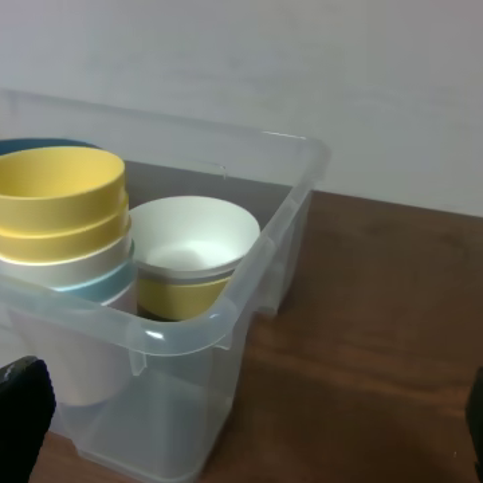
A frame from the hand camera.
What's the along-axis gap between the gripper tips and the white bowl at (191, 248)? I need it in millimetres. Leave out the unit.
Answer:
278
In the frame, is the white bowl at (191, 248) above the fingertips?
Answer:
yes
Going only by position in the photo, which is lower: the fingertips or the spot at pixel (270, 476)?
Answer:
the spot at pixel (270, 476)
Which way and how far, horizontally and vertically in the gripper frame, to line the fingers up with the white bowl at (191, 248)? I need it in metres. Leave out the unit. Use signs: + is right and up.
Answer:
[-0.058, -0.098]
